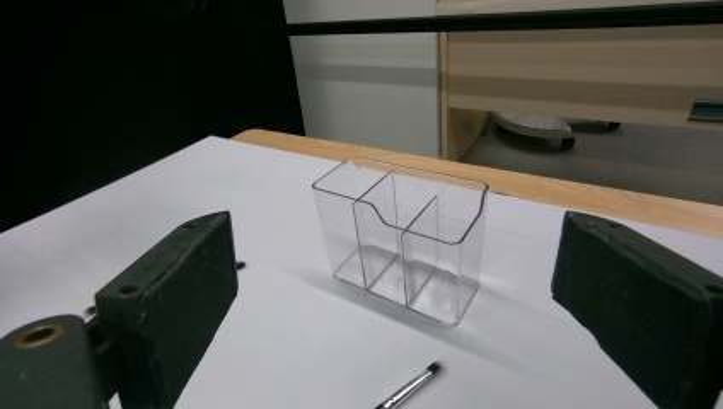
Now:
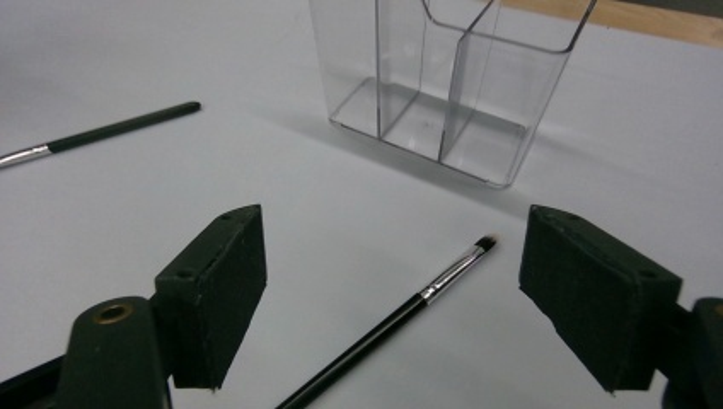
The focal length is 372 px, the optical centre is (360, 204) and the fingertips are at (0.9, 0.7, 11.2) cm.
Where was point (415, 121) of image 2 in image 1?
[393, 276]
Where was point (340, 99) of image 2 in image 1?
[341, 261]
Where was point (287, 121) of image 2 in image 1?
[304, 276]
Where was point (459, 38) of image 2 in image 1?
[400, 233]
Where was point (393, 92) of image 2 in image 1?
[373, 259]
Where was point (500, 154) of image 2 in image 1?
[451, 301]
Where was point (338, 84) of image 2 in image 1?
[341, 249]
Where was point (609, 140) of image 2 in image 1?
[535, 290]
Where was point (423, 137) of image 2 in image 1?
[398, 288]
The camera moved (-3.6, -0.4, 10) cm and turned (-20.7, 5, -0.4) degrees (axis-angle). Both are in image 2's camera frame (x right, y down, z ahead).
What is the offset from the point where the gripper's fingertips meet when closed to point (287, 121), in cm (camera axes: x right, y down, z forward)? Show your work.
Same point in image 1: (304, 276)
Lens distortion: small
Corrected for the turn = (304, 276) rotated by (20.7, -5, 0.4) degrees = (270, 140)
Parallax in y = 140 - 121 = 19 px
Pixels from centre = 140 - 204 = -64 px
Depth = (focal length × move down - pixels from centre × move ahead) / parallax = (372 × (-0.4) - (-64) × 10) / 19 = (-148.8 - (-640)) / 19 = 491.2 / 19 = 25.9 cm
Right of the camera = (x - centre x) × depth / focal length = (287 - 360) × 25.9 / 372 = -5.1 cm
Down from the camera = (y - centre y) × depth / focal length = (121 - 204) × 25.9 / 372 = -5.8 cm
Offset = (right, down, depth) - fingertips = (-5.1, -5.8, 25.9) - (0.9, 0.7, 11.2) = (-6.0, -6.5, 14.7) cm
Would the fingertips close on that exact spot? no
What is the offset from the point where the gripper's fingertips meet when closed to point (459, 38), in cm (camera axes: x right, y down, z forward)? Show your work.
Same point in image 1: (400, 233)
Lens distortion: small
Corrected for the turn = (400, 233) rotated by (20.7, -5, 0.4) degrees = (368, 96)
Parallax in x = 368 - 459 = -91 px
Pixels from centre = 368 - 360 = 8 px
Depth = (focal length × move right - pixels from centre × move ahead) / parallax = (372 × (-3.6) - 8 × 10) / (-91) = (-1339.2 - 80) / (-91) = -1419.2 / (-91) = 15.6 cm
Right of the camera = (x - centre x) × depth / focal length = (459 - 360) × 15.6 / 372 = 4.2 cm
Down from the camera = (y - centre y) × depth / focal length = (38 - 204) × 15.6 / 372 = -7.0 cm
Offset = (right, down, depth) - fingertips = (4.2, -7.0, 15.6) - (0.9, 0.7, 11.2) = (3.3, -7.7, 4.4) cm
Would the fingertips close on that exact spot? no
